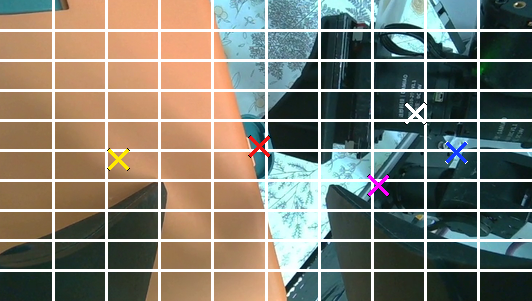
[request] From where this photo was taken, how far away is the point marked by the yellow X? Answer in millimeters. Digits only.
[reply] 139
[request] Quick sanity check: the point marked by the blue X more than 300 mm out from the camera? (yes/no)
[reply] yes
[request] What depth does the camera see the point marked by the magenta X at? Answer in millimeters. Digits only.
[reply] 422
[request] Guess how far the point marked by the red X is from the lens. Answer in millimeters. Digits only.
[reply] 229
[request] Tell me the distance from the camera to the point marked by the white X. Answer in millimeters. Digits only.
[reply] 219
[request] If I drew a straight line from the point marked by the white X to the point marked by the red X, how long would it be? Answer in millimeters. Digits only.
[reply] 110
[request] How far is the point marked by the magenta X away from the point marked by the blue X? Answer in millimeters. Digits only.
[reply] 162
